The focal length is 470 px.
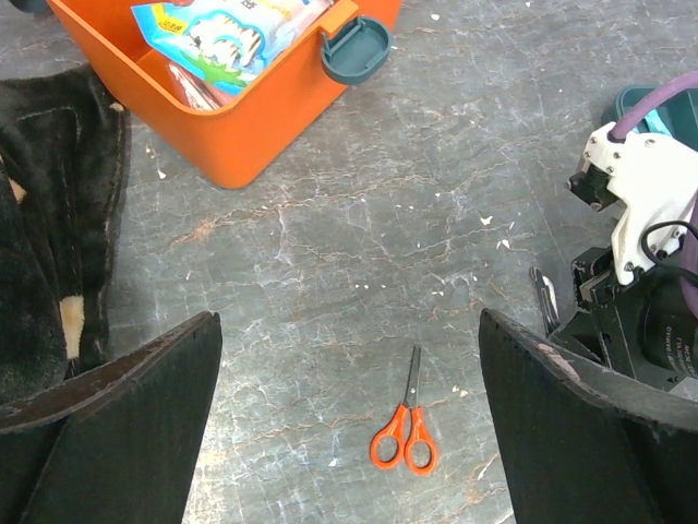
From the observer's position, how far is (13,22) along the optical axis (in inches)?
15.43

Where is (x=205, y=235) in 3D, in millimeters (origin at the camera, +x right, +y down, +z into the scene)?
(-111, -21, 367)

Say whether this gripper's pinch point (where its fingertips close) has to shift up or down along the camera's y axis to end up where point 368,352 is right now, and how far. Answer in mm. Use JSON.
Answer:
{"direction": "down", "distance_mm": 50}

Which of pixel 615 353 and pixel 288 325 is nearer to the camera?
pixel 615 353

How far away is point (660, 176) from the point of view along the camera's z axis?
0.233 metres

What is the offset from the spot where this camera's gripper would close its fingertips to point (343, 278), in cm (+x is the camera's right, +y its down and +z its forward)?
(-0.4, -0.6, 22.2)

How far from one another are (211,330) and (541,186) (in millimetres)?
354

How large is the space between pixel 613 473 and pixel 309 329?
297 mm

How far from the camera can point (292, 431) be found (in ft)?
1.117

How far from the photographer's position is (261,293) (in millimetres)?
362

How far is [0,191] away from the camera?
263mm

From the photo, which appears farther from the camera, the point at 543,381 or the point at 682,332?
the point at 682,332

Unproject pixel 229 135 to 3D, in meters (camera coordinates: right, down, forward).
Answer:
(-0.072, -0.076, 0.286)

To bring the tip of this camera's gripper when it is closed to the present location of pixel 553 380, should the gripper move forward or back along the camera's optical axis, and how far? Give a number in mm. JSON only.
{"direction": "back", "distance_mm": 57}

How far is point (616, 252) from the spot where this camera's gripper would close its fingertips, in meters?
0.181

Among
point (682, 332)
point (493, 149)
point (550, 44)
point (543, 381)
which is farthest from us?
point (550, 44)

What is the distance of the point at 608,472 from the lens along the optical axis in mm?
73

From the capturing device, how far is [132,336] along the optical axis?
34.4 cm

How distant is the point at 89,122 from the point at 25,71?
0.078 meters

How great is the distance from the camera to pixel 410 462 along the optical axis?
0.343m

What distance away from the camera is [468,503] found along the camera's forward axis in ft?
1.121

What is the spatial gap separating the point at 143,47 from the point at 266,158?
0.454 ft

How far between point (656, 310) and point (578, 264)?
0.047 m

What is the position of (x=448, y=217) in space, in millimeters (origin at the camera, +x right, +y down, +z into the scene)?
(83, -37, 394)

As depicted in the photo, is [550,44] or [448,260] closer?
[448,260]

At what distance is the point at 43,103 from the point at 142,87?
0.133m

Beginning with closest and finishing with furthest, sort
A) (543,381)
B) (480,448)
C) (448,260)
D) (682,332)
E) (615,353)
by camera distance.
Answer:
(543,381), (682,332), (615,353), (480,448), (448,260)
